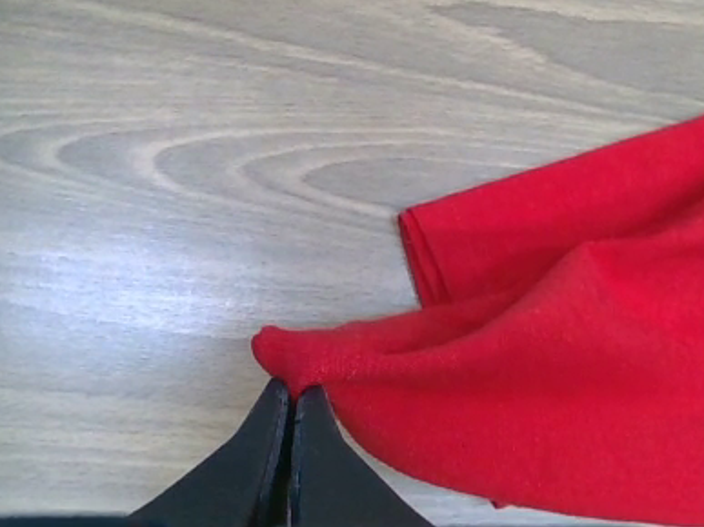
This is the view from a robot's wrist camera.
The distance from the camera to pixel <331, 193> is 28.1 centimetres.
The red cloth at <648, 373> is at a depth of 28.4 centimetres.
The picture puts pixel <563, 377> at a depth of 27.7 centimetres.
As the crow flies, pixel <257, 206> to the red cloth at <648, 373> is 16.8 centimetres.
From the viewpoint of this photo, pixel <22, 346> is 25.4 centimetres away.
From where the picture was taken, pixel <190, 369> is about 26.4 centimetres away.
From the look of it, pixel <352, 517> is 7.8 centimetres from the camera.
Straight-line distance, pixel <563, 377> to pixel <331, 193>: 11.5 centimetres.
